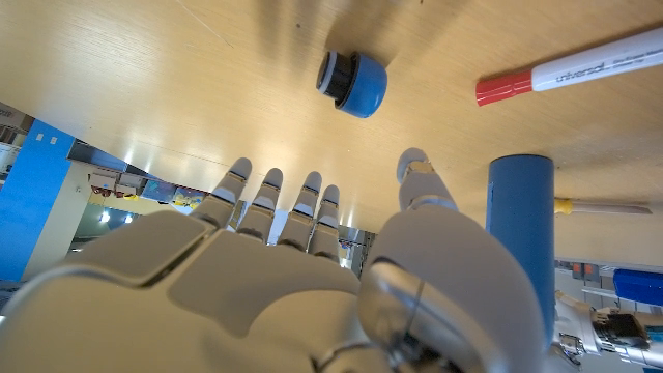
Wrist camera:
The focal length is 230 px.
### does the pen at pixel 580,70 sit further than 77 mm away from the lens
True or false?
true

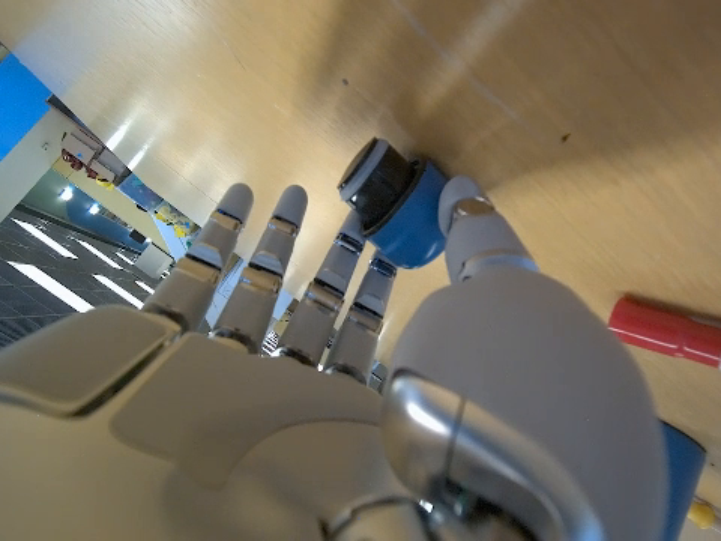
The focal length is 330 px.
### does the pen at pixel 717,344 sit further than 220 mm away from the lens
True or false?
false

